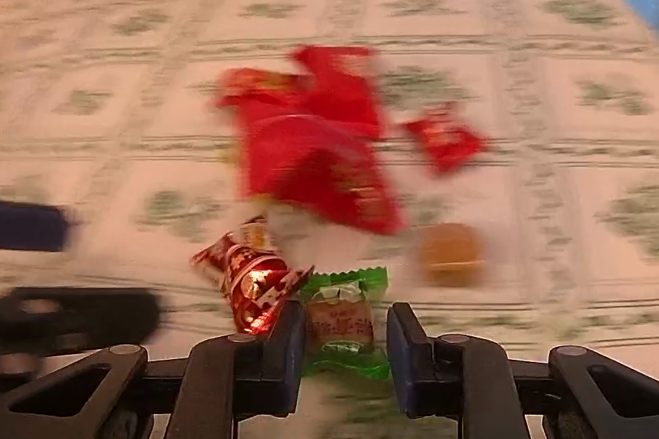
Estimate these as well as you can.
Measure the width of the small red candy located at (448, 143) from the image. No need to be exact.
1 inch.
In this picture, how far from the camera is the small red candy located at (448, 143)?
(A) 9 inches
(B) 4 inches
(A)
